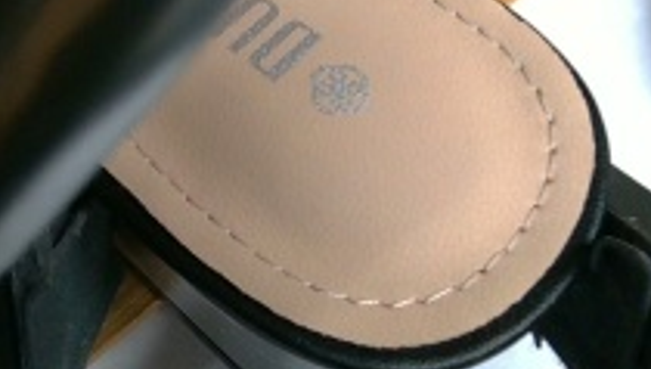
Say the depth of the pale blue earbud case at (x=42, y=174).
Pale blue earbud case not visible
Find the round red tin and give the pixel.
Round red tin not visible
